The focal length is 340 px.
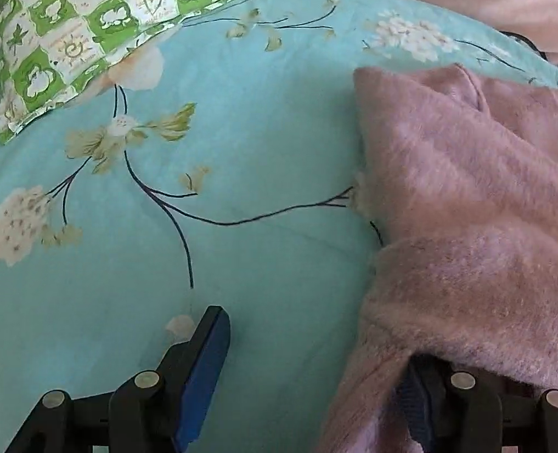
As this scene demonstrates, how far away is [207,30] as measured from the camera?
23.3cm

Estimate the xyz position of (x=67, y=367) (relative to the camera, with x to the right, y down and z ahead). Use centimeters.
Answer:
(-8.0, 5.2, 9.9)

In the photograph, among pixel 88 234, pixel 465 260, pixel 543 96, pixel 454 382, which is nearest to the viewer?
pixel 454 382

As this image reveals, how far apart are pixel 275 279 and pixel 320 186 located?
52 mm

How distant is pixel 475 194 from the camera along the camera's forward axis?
0.425 feet

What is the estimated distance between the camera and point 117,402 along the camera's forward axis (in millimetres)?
68

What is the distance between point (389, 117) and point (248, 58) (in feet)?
0.387

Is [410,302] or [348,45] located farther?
[348,45]

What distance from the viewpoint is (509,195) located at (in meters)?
0.130

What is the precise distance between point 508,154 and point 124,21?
11.18 inches

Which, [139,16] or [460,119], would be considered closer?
[460,119]

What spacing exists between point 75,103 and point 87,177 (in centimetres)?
8.7

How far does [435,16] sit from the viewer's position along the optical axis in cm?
26.1

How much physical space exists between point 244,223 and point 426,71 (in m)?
0.160

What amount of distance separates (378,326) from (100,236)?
11.9 centimetres

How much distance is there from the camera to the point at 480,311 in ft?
0.289

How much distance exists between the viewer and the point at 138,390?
0.072 meters

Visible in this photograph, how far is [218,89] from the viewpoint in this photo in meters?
0.197

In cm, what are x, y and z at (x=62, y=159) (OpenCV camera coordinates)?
(-12.6, -3.8, 16.4)

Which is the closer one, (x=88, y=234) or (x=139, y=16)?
(x=88, y=234)

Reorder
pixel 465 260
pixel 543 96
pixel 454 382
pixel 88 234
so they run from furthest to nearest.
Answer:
pixel 543 96
pixel 88 234
pixel 465 260
pixel 454 382

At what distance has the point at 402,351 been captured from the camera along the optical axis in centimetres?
8.9

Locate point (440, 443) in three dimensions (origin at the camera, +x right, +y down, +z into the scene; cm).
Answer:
(3.5, 4.9, 5.8)
